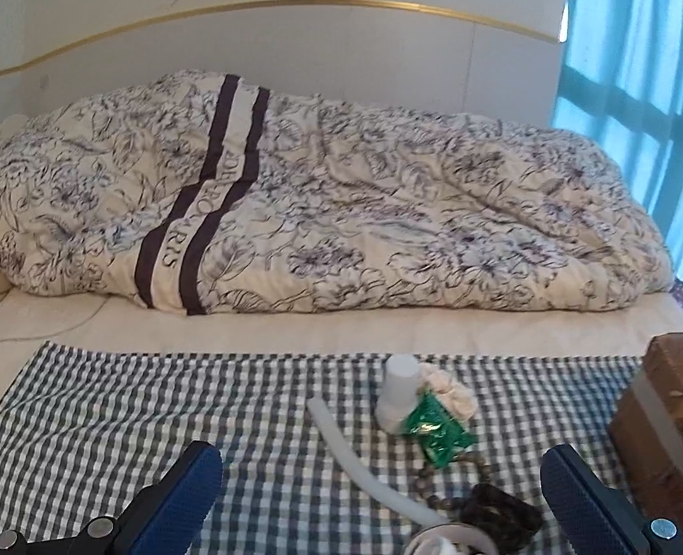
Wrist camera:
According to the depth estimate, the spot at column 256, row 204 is 75 cm from the camera.
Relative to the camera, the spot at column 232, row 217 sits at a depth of 70 cm.
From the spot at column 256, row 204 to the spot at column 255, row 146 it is 21 cm.
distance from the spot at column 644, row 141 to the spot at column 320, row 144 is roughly 136 cm
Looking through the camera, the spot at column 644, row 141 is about 120 cm away.
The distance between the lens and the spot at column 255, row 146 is 87 cm.
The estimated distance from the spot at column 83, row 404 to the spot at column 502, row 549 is 51 cm.
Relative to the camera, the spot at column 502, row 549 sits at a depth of 26 cm.
